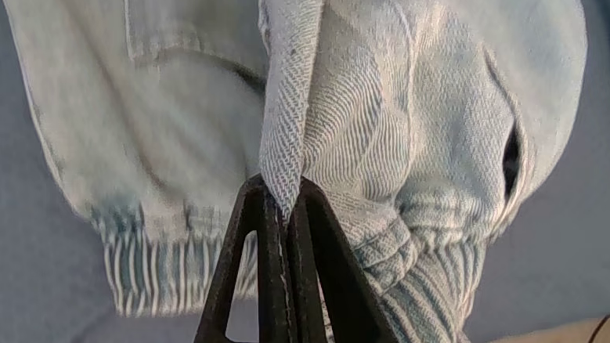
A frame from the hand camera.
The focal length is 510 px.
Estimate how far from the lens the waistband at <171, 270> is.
It's about 9.5 in away.
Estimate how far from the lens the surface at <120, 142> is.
It's about 9.2 in away.
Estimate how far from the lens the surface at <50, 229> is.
It's about 9.7 in away.
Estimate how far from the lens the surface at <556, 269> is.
It's about 15.2 in away.
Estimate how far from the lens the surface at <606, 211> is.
It's about 15.6 in away.
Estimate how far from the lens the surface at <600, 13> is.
It's about 15.1 in away.
